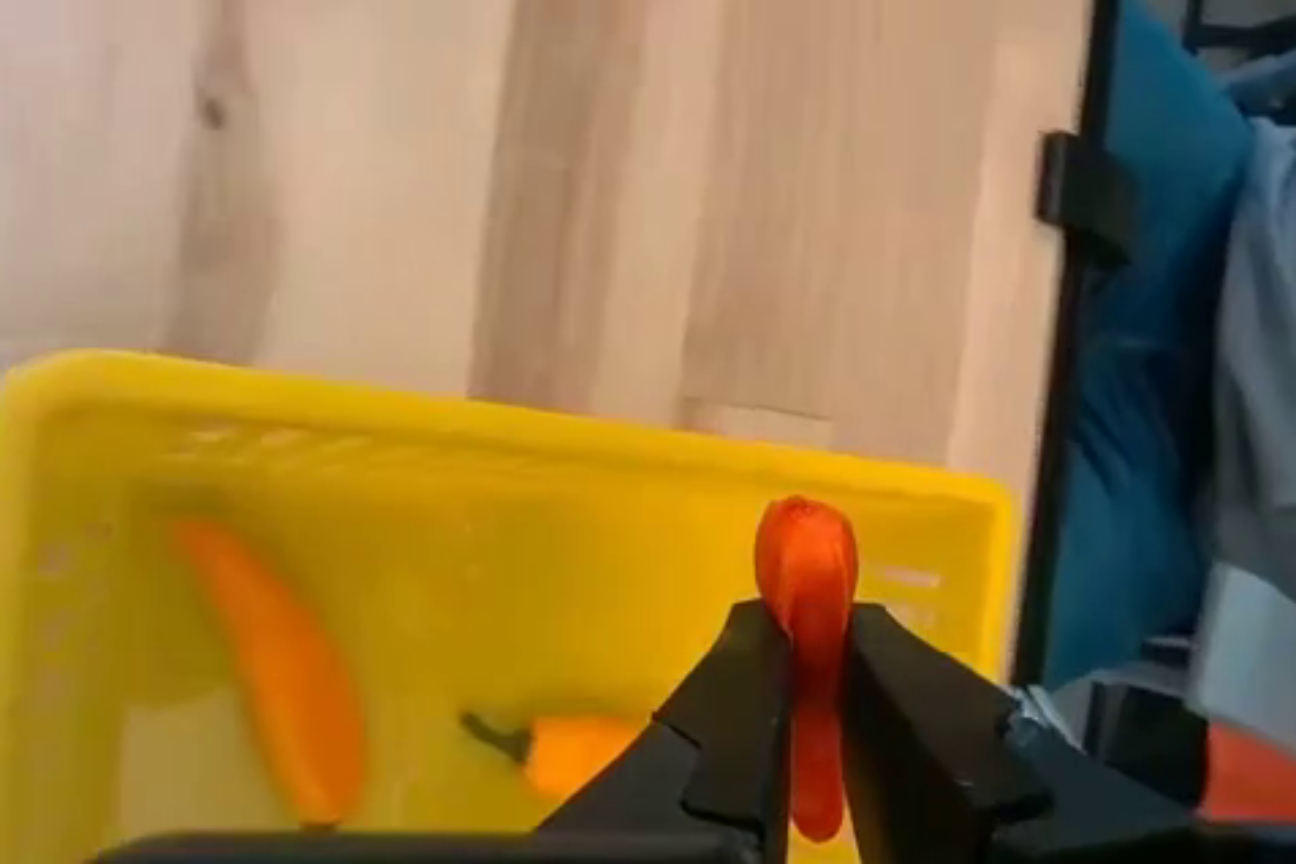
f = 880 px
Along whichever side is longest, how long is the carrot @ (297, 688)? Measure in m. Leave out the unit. 0.05
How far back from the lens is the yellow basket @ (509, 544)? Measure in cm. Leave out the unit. 16
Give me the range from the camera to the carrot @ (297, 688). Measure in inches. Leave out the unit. 5
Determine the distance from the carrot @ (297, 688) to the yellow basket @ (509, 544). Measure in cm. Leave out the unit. 4
